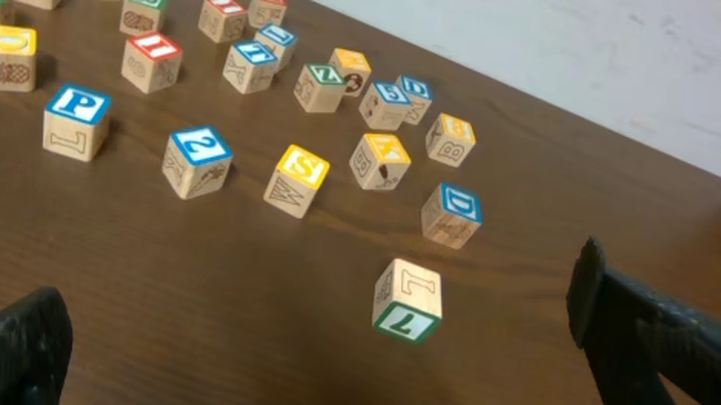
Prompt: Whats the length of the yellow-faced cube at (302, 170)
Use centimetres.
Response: 4.3 centimetres

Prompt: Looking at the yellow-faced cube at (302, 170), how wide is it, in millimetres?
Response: 28 millimetres

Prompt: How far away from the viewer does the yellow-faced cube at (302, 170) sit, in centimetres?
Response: 31.9 centimetres

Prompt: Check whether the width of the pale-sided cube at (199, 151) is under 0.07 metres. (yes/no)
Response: Yes

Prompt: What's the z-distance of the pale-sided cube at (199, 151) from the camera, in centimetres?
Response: 29.8 centimetres

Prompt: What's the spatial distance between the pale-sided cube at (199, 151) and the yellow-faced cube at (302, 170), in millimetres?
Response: 66 millimetres

